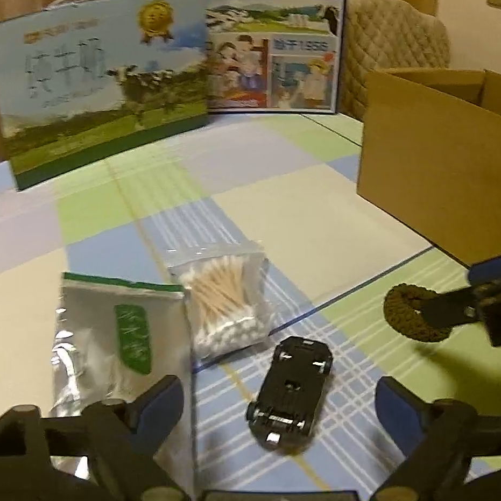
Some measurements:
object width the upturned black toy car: 3 centimeters
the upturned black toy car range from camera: 20 centimeters
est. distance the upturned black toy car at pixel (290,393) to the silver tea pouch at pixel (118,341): 9 centimeters
